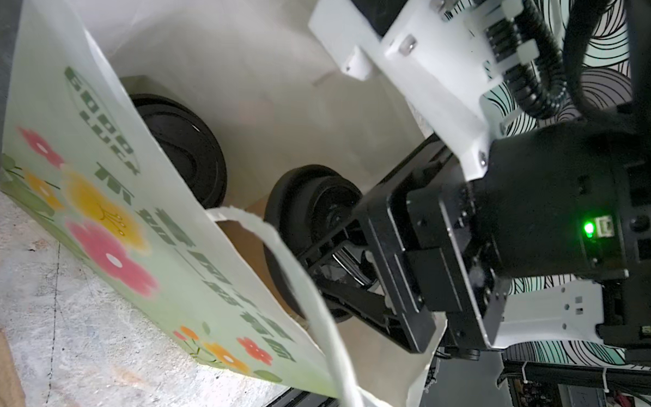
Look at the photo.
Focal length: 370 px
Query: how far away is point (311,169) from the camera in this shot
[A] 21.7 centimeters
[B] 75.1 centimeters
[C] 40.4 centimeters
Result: [A] 21.7 centimeters
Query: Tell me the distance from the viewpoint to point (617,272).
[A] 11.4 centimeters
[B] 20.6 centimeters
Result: [A] 11.4 centimeters
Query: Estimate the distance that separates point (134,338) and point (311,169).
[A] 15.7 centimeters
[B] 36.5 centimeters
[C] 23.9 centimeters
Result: [C] 23.9 centimeters
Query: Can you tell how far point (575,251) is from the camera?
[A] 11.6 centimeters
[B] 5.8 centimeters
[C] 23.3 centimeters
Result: [A] 11.6 centimeters
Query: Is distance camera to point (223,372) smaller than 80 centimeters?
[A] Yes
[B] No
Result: [A] Yes
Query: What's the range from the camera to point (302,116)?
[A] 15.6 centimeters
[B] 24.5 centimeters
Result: [B] 24.5 centimeters
